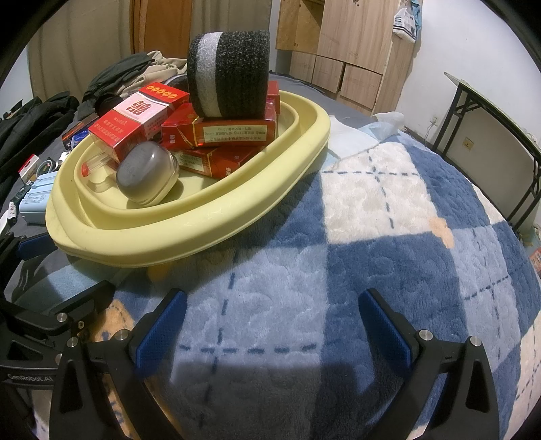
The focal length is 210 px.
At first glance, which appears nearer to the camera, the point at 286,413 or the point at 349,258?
the point at 286,413

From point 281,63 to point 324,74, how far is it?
0.54m

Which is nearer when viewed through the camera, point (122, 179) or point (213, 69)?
point (213, 69)

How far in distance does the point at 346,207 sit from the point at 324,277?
0.07 m

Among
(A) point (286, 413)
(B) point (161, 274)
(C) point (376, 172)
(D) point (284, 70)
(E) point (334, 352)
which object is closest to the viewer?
(A) point (286, 413)

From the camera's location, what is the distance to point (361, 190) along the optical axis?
197 millimetres

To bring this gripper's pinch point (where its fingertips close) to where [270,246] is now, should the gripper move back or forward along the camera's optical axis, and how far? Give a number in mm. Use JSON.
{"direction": "forward", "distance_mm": 34}

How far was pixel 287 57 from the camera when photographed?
1582 millimetres

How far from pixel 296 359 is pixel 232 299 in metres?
0.06

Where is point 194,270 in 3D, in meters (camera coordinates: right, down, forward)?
(-0.055, 0.026, 0.151)

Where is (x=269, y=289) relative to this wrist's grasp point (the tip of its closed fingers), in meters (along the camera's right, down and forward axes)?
(0.000, 0.000, 0.015)

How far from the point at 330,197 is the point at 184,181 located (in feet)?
0.47

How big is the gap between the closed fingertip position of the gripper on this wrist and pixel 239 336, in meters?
0.04

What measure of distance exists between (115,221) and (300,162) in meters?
0.15

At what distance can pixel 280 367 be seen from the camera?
0.378ft

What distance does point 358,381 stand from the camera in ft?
0.35

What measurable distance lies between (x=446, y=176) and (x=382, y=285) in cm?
21.2

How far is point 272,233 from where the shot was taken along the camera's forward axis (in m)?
0.17

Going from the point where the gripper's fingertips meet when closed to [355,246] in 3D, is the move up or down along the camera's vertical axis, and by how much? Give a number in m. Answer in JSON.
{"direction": "up", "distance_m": 0.028}

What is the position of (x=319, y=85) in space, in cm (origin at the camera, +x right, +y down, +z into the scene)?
(47.3, -139.7, 154.8)

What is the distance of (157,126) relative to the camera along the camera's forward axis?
17.5 centimetres

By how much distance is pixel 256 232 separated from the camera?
0.556 ft

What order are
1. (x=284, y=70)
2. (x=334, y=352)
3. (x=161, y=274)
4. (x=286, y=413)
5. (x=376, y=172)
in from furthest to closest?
(x=284, y=70), (x=376, y=172), (x=161, y=274), (x=334, y=352), (x=286, y=413)

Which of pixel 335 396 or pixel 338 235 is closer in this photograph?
pixel 335 396

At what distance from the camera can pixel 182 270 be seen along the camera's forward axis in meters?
0.15

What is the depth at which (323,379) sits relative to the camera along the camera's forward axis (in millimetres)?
109

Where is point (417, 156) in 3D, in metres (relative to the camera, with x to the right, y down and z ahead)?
(0.212, -0.114, 0.231)
